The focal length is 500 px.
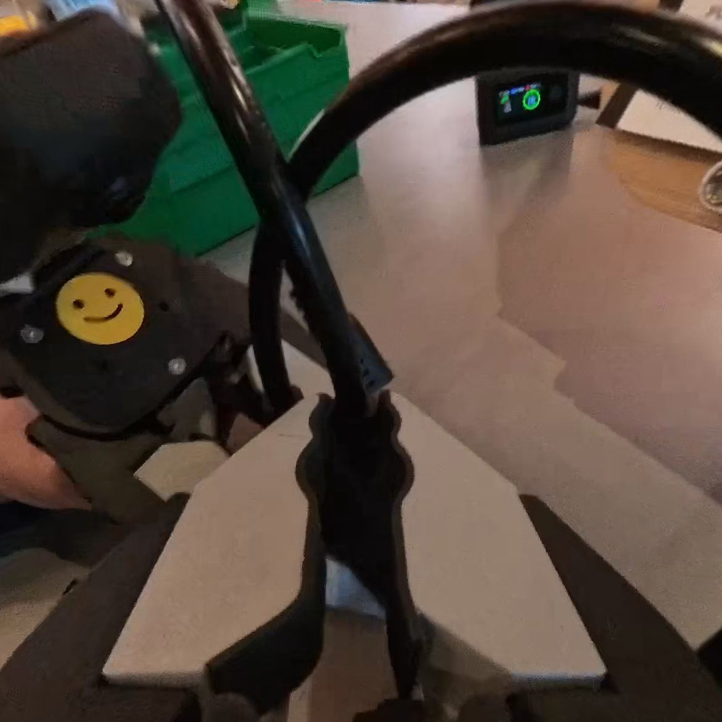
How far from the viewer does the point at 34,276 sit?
0.16 meters

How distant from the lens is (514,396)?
244mm

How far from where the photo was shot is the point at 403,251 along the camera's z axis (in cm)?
36.6

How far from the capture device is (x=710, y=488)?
186 millimetres

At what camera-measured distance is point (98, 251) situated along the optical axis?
0.576 ft

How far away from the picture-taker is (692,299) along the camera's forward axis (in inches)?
10.40

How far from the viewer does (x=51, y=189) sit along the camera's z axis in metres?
0.10

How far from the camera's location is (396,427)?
0.380 feet

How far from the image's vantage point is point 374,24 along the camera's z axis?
831 mm

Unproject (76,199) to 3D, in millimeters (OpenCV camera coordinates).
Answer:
(-58, -31, 107)

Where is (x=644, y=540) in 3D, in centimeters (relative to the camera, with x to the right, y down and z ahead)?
(10.6, 6.9, 17.6)
